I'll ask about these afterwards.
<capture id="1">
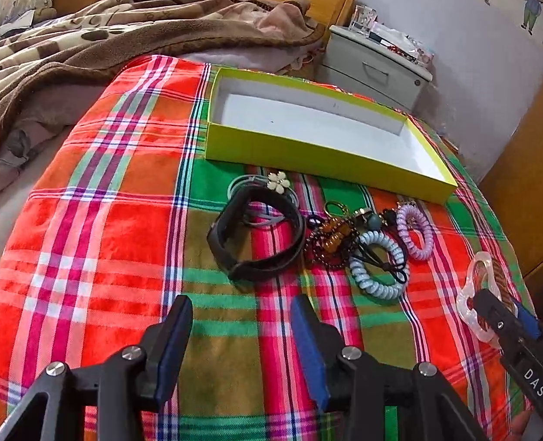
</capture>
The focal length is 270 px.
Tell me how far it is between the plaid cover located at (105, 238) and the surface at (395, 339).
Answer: approx. 7.7 inches
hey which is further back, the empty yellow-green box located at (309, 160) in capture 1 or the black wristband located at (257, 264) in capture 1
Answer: the empty yellow-green box
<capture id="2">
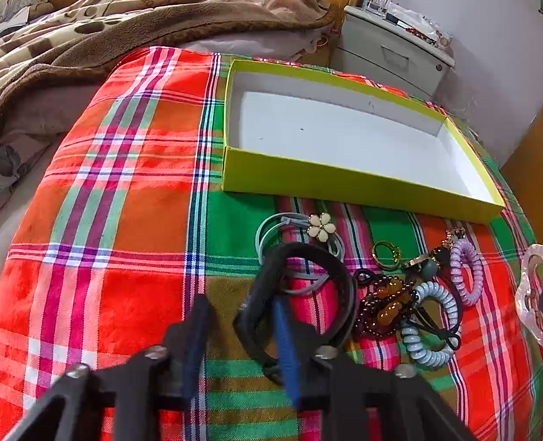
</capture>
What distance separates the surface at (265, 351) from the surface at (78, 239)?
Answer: approx. 4.6 inches
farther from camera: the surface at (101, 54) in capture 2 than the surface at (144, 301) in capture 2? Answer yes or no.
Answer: yes
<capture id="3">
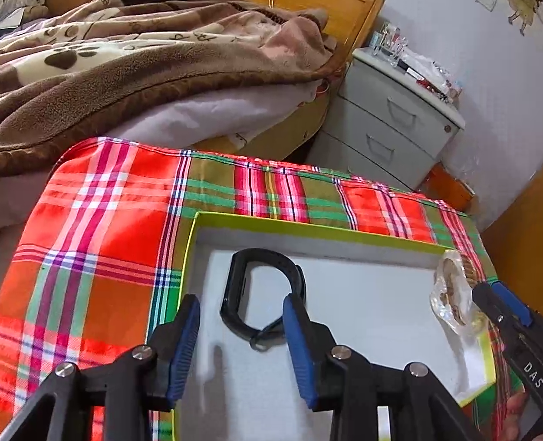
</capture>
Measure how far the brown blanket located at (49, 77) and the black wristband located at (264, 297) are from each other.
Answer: approx. 18.8 inches
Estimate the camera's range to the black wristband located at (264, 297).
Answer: approx. 6.9 inches
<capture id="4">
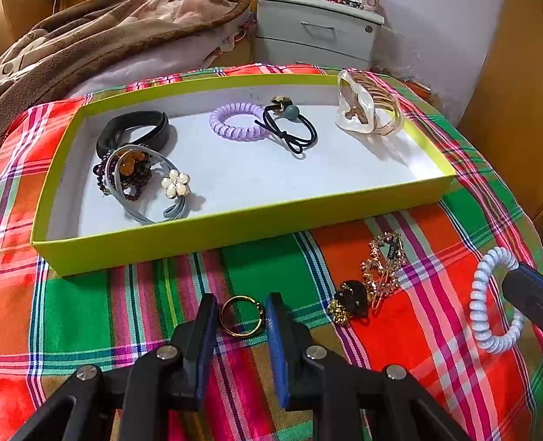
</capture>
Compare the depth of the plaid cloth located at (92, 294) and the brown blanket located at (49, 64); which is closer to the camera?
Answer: the plaid cloth
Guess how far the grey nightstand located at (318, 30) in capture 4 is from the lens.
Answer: approx. 26.0 inches
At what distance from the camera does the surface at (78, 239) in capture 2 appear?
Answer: approx. 4.7 inches
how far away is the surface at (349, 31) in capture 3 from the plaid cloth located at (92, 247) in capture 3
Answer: approx. 46.3 inches
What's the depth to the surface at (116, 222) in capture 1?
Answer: approx. 5.8 inches
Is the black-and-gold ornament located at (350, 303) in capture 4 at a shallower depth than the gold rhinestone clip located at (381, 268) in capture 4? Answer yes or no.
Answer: yes
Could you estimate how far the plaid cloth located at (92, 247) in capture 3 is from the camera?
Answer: approx. 5.9 inches
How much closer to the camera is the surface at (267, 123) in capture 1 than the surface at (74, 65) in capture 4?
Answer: 1.9 inches
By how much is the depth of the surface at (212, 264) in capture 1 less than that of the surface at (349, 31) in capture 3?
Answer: 28.4 inches
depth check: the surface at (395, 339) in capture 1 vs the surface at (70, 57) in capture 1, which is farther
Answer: the surface at (70, 57) in capture 1
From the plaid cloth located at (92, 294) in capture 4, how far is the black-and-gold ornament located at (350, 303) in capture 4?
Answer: approx. 5.2 inches
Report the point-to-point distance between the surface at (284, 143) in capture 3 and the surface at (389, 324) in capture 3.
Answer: approx. 22.9 inches
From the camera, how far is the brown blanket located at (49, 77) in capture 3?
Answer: approx. 11.1 inches
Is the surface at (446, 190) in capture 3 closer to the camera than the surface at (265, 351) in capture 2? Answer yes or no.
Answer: no
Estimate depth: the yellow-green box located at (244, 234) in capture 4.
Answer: approx. 5.3 inches
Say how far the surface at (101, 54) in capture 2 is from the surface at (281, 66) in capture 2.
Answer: approx. 11.8 inches
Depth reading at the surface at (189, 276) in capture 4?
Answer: approx. 5.1 inches
